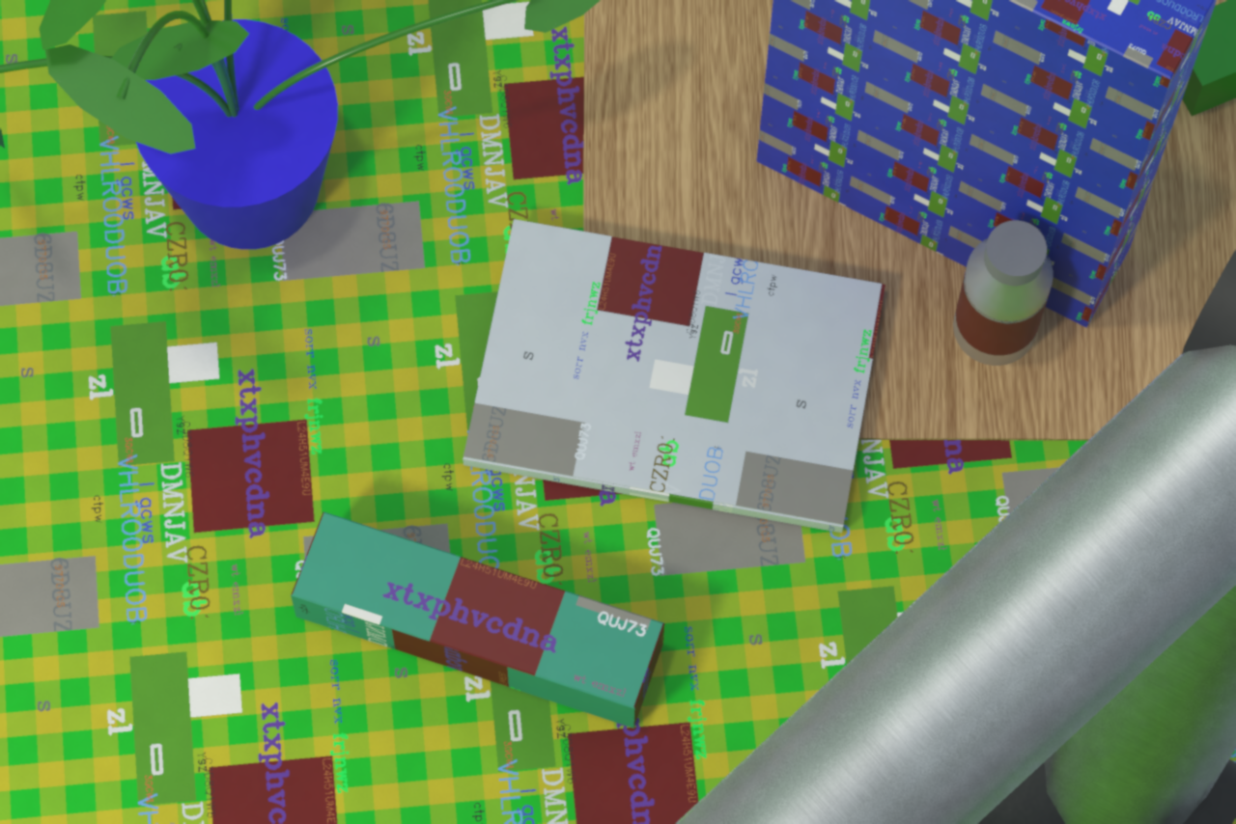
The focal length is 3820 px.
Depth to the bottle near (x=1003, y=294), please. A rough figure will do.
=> About 1.9 m
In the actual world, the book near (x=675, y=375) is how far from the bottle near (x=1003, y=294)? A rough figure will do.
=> About 0.2 m
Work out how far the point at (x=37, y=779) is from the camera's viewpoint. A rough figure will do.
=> About 1.9 m
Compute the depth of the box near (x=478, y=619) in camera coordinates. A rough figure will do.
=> About 1.9 m
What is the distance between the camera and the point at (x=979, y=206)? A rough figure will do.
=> About 1.9 m
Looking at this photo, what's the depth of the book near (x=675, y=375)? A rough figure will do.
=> About 2.0 m
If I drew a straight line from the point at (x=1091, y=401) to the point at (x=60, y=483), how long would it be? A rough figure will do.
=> About 0.5 m
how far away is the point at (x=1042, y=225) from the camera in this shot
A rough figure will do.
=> About 1.9 m
